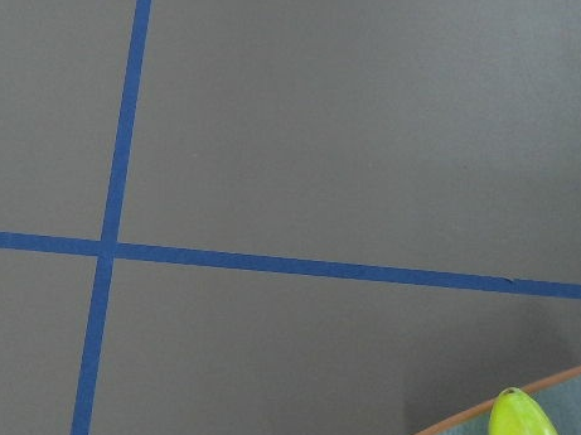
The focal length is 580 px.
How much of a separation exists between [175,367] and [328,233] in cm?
13.0

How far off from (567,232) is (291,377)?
0.734 feet

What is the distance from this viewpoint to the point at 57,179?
37.2cm

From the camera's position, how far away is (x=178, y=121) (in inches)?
15.54

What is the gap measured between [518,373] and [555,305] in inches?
2.17

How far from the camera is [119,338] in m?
0.356

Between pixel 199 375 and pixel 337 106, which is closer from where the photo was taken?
pixel 199 375

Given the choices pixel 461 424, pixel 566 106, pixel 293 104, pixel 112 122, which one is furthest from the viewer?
pixel 566 106

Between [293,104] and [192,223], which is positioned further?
[293,104]

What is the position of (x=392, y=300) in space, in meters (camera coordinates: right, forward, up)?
(0.067, 0.390, -0.055)

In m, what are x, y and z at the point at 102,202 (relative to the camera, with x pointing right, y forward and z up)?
(-0.121, 0.374, 0.010)

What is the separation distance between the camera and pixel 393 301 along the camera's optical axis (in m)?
0.390

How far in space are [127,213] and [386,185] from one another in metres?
0.176

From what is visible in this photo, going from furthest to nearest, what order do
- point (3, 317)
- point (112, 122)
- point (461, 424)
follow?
point (112, 122) → point (3, 317) → point (461, 424)

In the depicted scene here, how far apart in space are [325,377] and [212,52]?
0.235 m

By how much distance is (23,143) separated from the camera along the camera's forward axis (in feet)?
1.226

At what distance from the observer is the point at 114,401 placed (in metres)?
0.347

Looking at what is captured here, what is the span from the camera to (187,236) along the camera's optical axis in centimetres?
37.7

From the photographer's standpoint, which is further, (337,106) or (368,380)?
(337,106)

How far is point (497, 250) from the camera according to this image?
1.348ft

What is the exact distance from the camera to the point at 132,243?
37.1 cm

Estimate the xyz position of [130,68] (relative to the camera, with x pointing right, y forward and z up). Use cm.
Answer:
(-11.0, 39.8, 10.2)

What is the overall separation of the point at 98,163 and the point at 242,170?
94 mm
